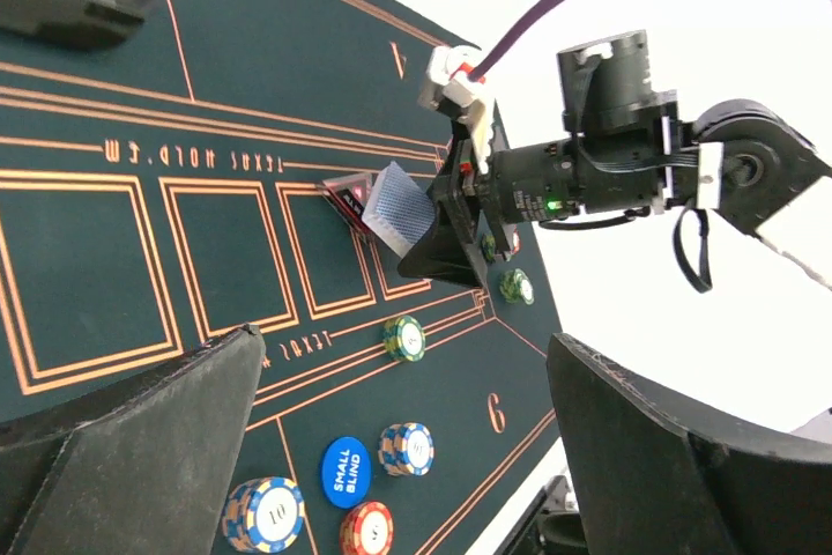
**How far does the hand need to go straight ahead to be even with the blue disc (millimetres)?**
43 mm

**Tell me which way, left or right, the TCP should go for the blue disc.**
left

